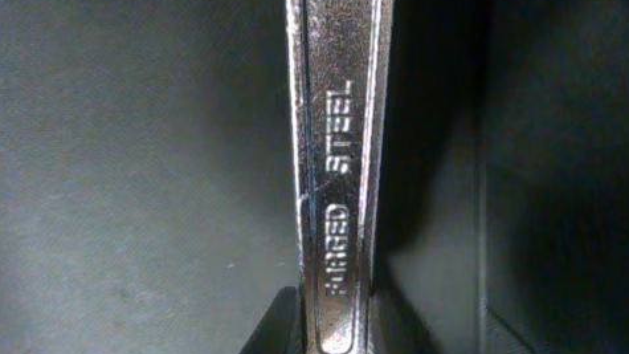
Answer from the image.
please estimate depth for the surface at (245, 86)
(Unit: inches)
4
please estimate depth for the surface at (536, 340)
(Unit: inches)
4
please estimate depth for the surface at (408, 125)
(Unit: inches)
4
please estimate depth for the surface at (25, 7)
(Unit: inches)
3
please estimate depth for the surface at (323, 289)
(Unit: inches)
4
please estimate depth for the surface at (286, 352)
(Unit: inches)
3
